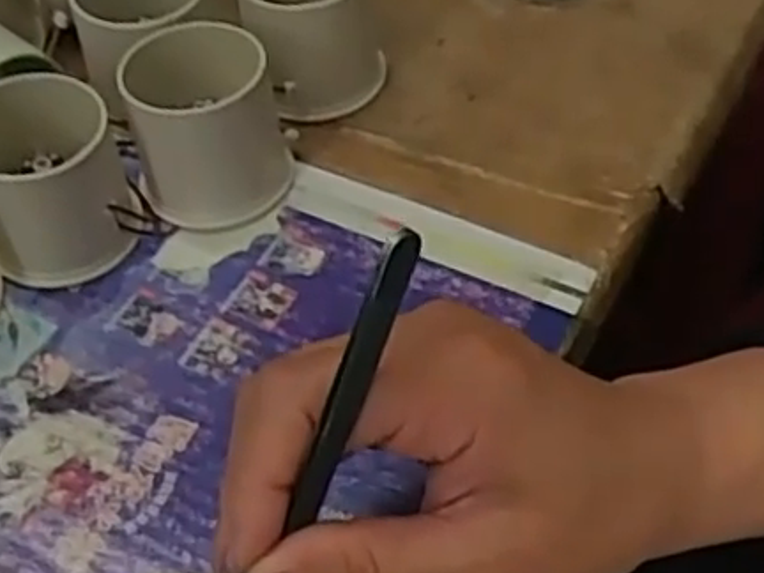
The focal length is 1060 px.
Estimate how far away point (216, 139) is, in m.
0.356
